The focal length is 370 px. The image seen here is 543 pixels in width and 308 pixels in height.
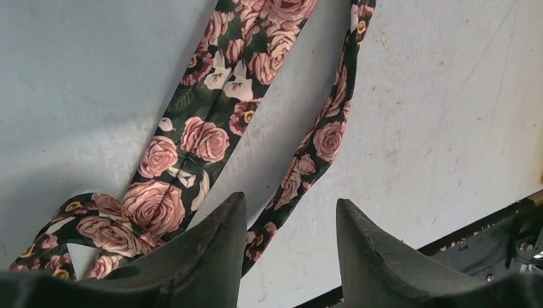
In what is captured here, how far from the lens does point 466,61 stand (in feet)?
0.853

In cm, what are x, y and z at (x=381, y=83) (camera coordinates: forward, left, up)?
(23.3, -7.0, 4.5)

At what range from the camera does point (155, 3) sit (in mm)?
161

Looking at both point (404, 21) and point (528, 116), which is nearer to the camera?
point (404, 21)

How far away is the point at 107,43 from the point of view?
15.9cm

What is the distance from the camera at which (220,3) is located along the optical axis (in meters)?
0.149

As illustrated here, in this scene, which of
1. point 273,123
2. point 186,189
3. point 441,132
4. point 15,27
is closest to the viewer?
point 15,27

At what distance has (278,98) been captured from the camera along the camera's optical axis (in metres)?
0.204

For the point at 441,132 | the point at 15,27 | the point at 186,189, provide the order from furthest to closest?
the point at 441,132 > the point at 186,189 > the point at 15,27

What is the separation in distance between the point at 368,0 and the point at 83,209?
16.4 centimetres

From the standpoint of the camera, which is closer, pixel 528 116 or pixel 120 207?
pixel 120 207

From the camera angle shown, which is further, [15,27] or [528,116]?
[528,116]

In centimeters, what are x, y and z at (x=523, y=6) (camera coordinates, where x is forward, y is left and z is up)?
(26.6, -19.0, 11.1)

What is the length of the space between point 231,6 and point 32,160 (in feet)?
0.350

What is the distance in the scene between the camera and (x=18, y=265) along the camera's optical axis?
14.8 cm

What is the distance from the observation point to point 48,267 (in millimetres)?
147

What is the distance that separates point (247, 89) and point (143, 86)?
0.047 metres

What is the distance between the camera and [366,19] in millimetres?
196

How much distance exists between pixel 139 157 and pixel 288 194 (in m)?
0.082

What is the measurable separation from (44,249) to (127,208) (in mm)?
34

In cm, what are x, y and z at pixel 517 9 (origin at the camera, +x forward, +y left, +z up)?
(26.4, -18.4, 10.7)

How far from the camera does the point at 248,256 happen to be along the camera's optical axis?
8.81 inches

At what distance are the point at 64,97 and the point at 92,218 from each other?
52 mm
